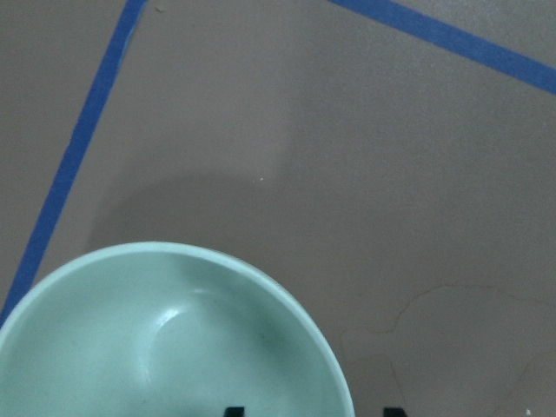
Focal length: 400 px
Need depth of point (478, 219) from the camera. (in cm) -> 17.6
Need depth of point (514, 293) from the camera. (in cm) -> 17.7
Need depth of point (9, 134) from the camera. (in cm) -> 19.3
